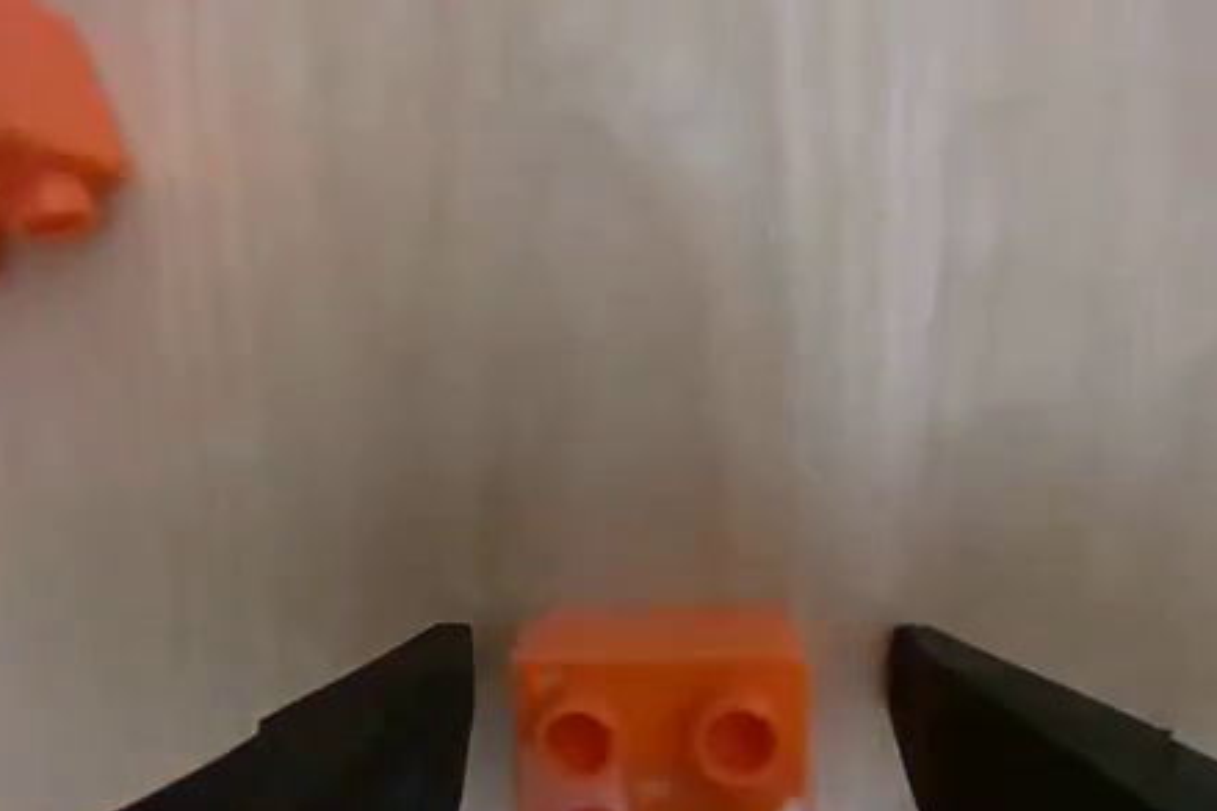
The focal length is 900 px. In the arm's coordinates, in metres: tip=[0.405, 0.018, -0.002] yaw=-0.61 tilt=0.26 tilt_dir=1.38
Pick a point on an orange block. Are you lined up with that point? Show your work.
Orange block: pixel (656, 693)
Going straight down, the gripper lands at: (694, 651)
Error right in the picture: about -0.004 m
Error up in the picture: about 0.002 m
Picture right, in the arm's axes = (cos(yaw), sin(yaw)) = (cos(-0.61), sin(-0.61)) = (0.820, -0.573)
Picture up, in the arm's axes = (-sin(yaw), cos(yaw)) = (0.573, 0.820)
Move = error right * picture right + error up * picture up = -0.004 * (0.820, -0.573) + 0.002 * (0.573, 0.820) = (-0.002, 0.004) m
Target = tip + move = (0.405, 0.018) + (-0.002, 0.004) = (0.403, 0.022) m
Length of the move = sqrt((-0.002)^2 + 0.004^2) = 0.004 m
Lined up (within 0.02 m)? 0.004 < 0.02, so yes
